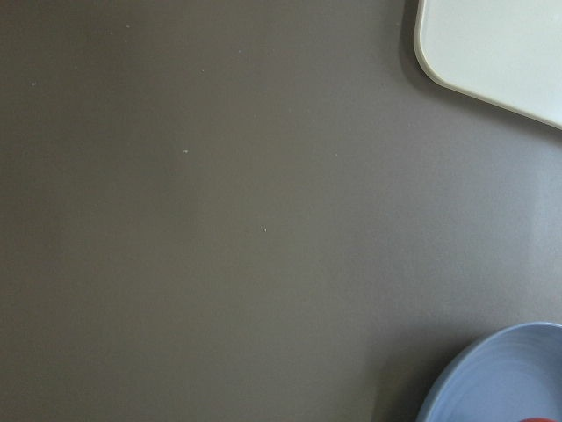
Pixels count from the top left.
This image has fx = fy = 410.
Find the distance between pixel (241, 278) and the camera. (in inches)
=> 10.7
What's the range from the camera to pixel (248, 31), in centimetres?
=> 28.3
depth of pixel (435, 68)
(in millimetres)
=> 325
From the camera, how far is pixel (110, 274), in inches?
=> 9.7
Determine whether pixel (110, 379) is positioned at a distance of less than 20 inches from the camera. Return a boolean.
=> true
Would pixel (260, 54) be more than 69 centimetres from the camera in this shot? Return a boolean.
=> false
